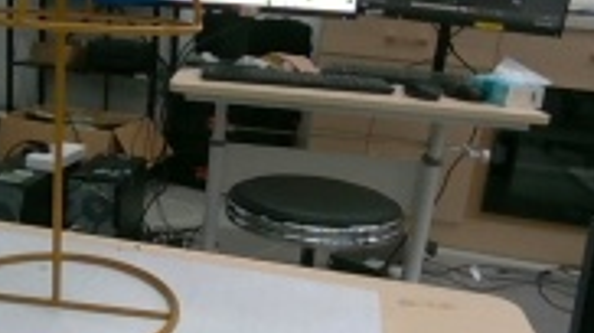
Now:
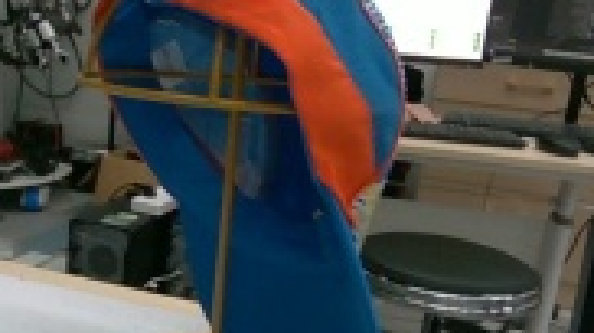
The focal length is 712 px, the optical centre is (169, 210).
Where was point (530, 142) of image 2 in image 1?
[398, 88]
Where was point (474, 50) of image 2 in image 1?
[348, 3]
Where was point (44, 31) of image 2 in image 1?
out of view
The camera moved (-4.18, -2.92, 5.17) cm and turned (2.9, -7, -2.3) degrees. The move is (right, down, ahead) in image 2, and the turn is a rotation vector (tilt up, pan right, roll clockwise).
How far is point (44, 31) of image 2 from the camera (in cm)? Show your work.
Match in image 1: out of view, so can't triangulate
Depth by eye ≈ 306.5 cm
